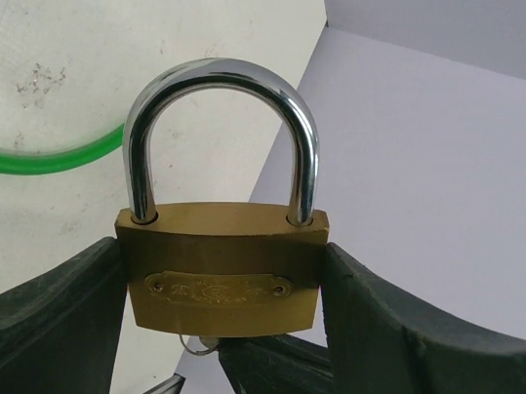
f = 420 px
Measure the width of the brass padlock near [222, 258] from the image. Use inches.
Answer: Just about 2.2 in.
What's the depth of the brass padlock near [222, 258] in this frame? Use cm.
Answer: I'd say 12.6 cm.
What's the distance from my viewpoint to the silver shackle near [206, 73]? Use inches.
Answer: The camera is 4.1 in from the silver shackle near [206, 73].
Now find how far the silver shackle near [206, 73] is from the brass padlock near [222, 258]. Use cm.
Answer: Just about 5.3 cm.
